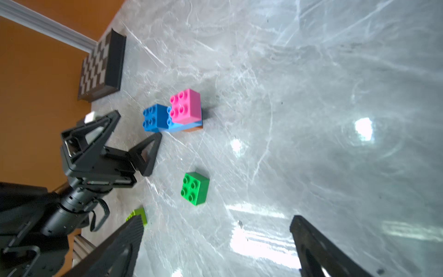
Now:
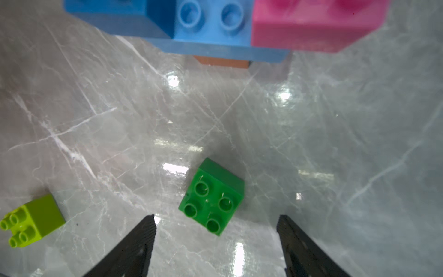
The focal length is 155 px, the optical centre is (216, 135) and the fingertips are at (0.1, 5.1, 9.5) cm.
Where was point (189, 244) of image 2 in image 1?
[193, 225]
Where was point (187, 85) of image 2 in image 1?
[185, 141]
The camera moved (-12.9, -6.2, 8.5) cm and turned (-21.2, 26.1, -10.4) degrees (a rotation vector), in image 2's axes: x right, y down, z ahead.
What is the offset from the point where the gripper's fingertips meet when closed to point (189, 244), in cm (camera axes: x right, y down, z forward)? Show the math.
Same point in image 1: (193, 225)
Lens distortion: small
Without the rotation = (193, 225) rotated by (21.2, -26.1, 10.4) degrees = (106, 157)
Shift in y = 157 - 244 = -87 px
Pixels from centre = 157 - 135 = 22 px
Depth = (focal length × move down - pixels from centre × move ahead) / shift = (155 × (-6.2) - 22 × 8.5) / (-87) = (-961 - 187) / (-87) = -1148 / (-87) = 13.2 cm
Right of the camera ≈ -2.3 cm
Down from the camera ≈ 8.7 cm
From the fingertips = (right, down, depth) - fingertips = (-2.3, 8.7, 13.2) - (0.1, 5.1, 9.5) = (-2.4, 3.6, 3.7) cm
Between the fingers? no
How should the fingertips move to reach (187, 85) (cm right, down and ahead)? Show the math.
Same point in image 1: (185, 141)
Lens distortion: small
Without the rotation = (185, 141) rotated by (21.2, -26.1, 10.4) degrees = (96, 59)
Shift in x = 96 - 187 = -91 px
Pixels from centre = 96 - 216 = -120 px
Depth = (focal length × move right - pixels from centre × move ahead) / shift = (155 × (-12.9) - (-120) × 8.5) / (-91) = (-1999.5 - (-1020)) / (-91) = -979.5 / (-91) = 10.8 cm
Right of the camera ≈ -2.0 cm
Down from the camera ≈ -3.2 cm
From the fingertips = (right, down, depth) - fingertips = (-2.0, -3.2, 10.8) - (0.1, 5.1, 9.5) = (-2.1, -8.3, 1.3) cm
Between the fingers? no
